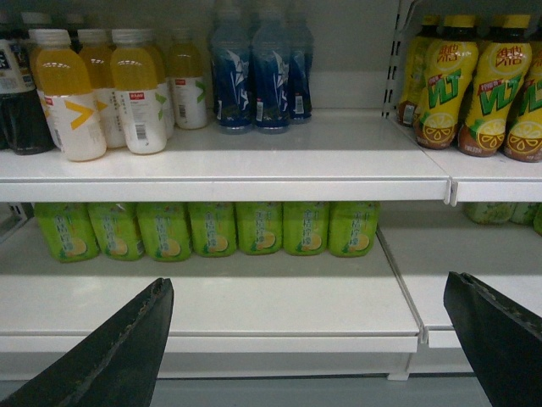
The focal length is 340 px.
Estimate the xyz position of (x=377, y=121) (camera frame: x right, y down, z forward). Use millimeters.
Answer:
(214, -187, 725)

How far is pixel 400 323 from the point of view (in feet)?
1.929

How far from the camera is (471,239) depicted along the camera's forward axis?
30.87 inches

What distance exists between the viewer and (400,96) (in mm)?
751

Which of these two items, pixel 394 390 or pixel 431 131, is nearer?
pixel 431 131

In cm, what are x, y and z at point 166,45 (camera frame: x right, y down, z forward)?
(-21.1, -31.2, 64.5)

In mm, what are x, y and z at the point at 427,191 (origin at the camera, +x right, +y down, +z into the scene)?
(213, -25, 481)

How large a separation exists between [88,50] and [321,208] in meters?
0.467

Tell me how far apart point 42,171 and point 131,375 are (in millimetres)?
533

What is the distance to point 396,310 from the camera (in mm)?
612

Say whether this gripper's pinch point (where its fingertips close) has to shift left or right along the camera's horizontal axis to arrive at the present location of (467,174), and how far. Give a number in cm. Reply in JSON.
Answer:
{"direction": "right", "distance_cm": 27.0}

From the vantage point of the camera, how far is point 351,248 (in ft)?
2.331

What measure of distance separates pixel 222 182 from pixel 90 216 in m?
0.354

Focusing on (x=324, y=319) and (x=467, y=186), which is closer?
(x=467, y=186)

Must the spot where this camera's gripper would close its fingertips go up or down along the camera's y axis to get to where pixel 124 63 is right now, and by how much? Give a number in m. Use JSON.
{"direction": "up", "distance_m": 0.234}

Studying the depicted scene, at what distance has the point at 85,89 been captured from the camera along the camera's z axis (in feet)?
1.610

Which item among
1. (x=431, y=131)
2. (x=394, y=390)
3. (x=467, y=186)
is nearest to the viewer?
(x=467, y=186)

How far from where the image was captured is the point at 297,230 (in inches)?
27.33

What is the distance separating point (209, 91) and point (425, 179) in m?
0.454

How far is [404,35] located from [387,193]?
0.409 meters

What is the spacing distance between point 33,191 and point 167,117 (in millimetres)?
225

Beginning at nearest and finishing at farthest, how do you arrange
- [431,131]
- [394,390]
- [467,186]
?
1. [467,186]
2. [431,131]
3. [394,390]

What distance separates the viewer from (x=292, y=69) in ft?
2.107

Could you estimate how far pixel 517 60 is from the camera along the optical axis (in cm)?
47.4

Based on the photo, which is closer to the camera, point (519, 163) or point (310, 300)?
point (519, 163)

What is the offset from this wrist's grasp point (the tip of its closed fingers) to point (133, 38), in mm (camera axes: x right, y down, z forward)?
(-214, -267, 382)

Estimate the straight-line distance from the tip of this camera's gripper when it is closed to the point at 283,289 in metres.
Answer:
0.569
